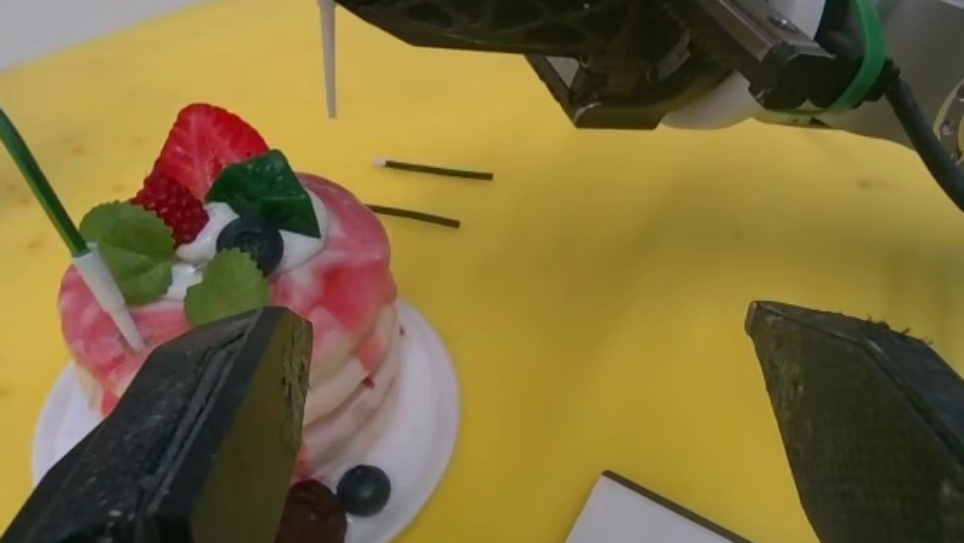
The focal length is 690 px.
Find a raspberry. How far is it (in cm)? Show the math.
Pixel: (163, 196)
Edges: (145, 181), (198, 232)
Size in pixels = √((198 - 145)² + (232 - 181)²) = 74 px
True size ≈ 2.0 cm
Distance = focal length · true size / size in pixels = 690 · 2.0 / 74 = 18.6 cm
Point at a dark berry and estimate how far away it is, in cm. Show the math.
Pixel: (361, 486)
Edges: (337, 491), (389, 491)
Size in pixels = 389 - 337 = 52 px
True size ≈ 1.3 cm
Distance = focal length · true size / size in pixels = 690 · 1.3 / 52 = 17.2 cm
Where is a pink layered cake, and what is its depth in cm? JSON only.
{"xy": [223, 232], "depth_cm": 17.5}
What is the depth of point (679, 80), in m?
0.16
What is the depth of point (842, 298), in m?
0.27
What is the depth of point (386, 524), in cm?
18.0
